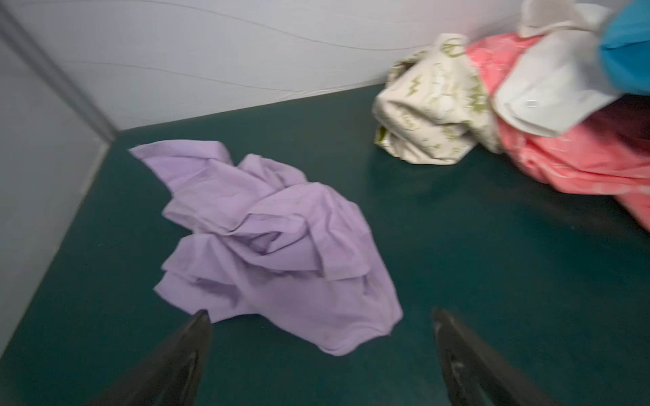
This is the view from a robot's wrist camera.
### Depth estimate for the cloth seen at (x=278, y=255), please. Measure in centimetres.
The cloth seen at (x=278, y=255) sits about 24.7 cm away.

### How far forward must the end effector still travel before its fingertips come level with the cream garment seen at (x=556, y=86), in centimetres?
That'd be 25.6 cm.

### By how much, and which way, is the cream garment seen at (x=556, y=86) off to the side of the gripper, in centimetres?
For the cream garment seen at (x=556, y=86): 30.6 cm to the right.

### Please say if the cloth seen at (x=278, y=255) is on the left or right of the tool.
For the cloth seen at (x=278, y=255), it's left.

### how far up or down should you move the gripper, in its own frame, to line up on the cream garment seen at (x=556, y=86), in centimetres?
Shift 7.6 cm up to line up.

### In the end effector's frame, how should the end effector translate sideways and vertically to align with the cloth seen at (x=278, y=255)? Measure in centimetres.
The alignment correction needed for the cloth seen at (x=278, y=255) in gripper coordinates is 4.5 cm to the left and 7.6 cm down.

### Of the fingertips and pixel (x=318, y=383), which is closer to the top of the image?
The fingertips are nearer the top of the image than pixel (x=318, y=383).

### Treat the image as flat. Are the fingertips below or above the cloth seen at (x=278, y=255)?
The fingertips appear below the cloth seen at (x=278, y=255) in the image.

